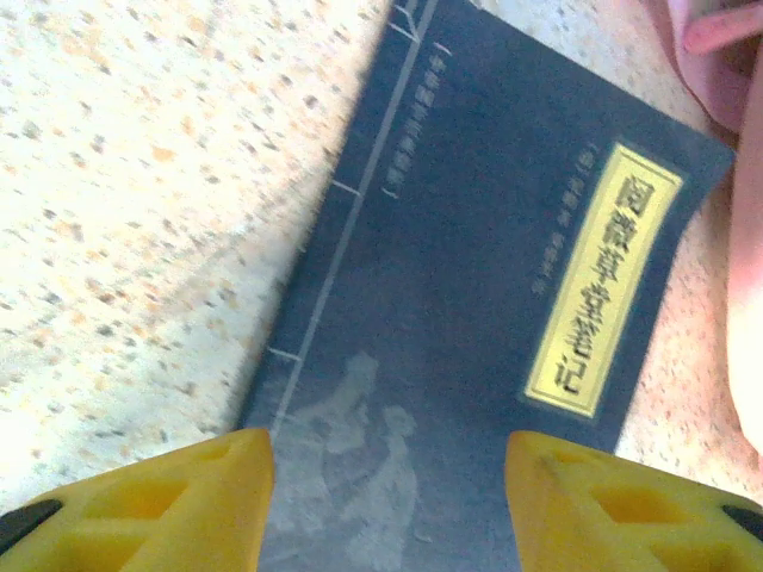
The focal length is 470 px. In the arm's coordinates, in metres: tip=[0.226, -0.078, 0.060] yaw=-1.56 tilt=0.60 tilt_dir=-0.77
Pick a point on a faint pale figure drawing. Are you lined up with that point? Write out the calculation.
Faint pale figure drawing: pixel (358, 453)
Going straight down, the gripper lands at: (323, 397)
Offset right in the image: about 0.010 m
Offset up in the image: about -0.019 m
Image right, in the arm's axes = (cos(yaw), sin(yaw)) = (cos(-1.56), sin(-1.56)) = (0.011, -1.000)
Image up, in the arm's axes = (-sin(yaw), cos(yaw)) = (1.000, 0.011)
Move = offset right * image right + offset up * image up = 0.010 * (0.011, -1.000) + (-0.019) * (1.000, 0.011) = (-0.019, -0.010) m
Goal = tip + move = (0.226, -0.078) + (-0.019, -0.010) = (0.207, -0.088) m
Length of the move = sqrt((-0.019)^2 + (-0.010)^2) = 0.021 m
Lined up (within 0.02 m)? 0.021 >= 0.02, so no
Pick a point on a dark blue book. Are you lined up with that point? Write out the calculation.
Dark blue book: pixel (477, 298)
Going straight down, the gripper lands at: (323, 397)
Offset right in the image: about 0.050 m
Offset up in the image: about 0.026 m
Image right, in the arm's axes = (cos(yaw), sin(yaw)) = (cos(-1.56), sin(-1.56)) = (0.011, -1.000)
Image up, in the arm's axes = (-sin(yaw), cos(yaw)) = (1.000, 0.011)
Move = offset right * image right + offset up * image up = 0.050 * (0.011, -1.000) + 0.026 * (1.000, 0.011) = (0.027, -0.050) m
Goal = tip + move = (0.226, -0.078) + (0.027, -0.050) = (0.253, -0.128) m
Length of the move = sqrt(0.027^2 + (-0.050)^2) = 0.057 m
Lined up (within 0.02 m)? 0.057 >= 0.02, so no
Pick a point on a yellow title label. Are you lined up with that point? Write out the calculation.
Yellow title label: pixel (606, 280)
Going straight down, the gripper lands at: (323, 397)
Offset right in the image: about 0.101 m
Offset up in the image: about 0.031 m
Image right, in the arm's axes = (cos(yaw), sin(yaw)) = (cos(-1.56), sin(-1.56)) = (0.011, -1.000)
Image up, in the arm's axes = (-sin(yaw), cos(yaw)) = (1.000, 0.011)
Move = offset right * image right + offset up * image up = 0.101 * (0.011, -1.000) + 0.031 * (1.000, 0.011) = (0.032, -0.101) m
Goal = tip + move = (0.226, -0.078) + (0.032, -0.101) = (0.258, -0.179) m
Length of the move = sqrt(0.032^2 + (-0.101)^2) = 0.106 m
Lined up (within 0.02 m)? 0.106 >= 0.02, so no
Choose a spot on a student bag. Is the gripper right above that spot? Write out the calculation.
Student bag: pixel (727, 72)
Going straight down, the gripper lands at: (323, 397)
Offset right in the image: about 0.177 m
Offset up in the image: about 0.118 m
Image right, in the arm's axes = (cos(yaw), sin(yaw)) = (cos(-1.56), sin(-1.56)) = (0.011, -1.000)
Image up, in the arm's axes = (-sin(yaw), cos(yaw)) = (1.000, 0.011)
Move = offset right * image right + offset up * image up = 0.177 * (0.011, -1.000) + 0.118 * (1.000, 0.011) = (0.120, -0.176) m
Goal = tip + move = (0.226, -0.078) + (0.120, -0.176) = (0.346, -0.254) m
Length of the move = sqrt(0.120^2 + (-0.176)^2) = 0.213 m
Lined up (within 0.02 m)? 0.213 >= 0.02, so no
